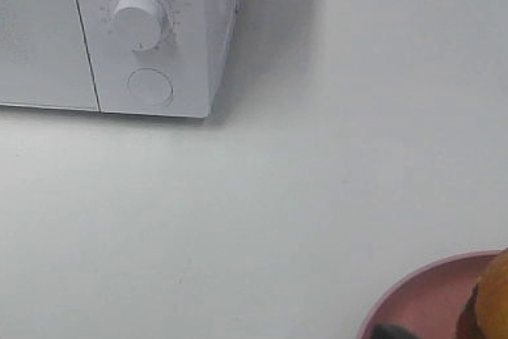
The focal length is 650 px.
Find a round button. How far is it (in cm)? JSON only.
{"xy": [149, 84], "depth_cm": 51.4}
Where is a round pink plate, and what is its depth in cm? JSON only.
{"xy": [426, 303], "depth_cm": 38.9}
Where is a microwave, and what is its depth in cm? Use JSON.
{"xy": [73, 8], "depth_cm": 47.6}
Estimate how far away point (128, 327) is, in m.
0.414
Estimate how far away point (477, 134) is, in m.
0.511
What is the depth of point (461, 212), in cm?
45.8
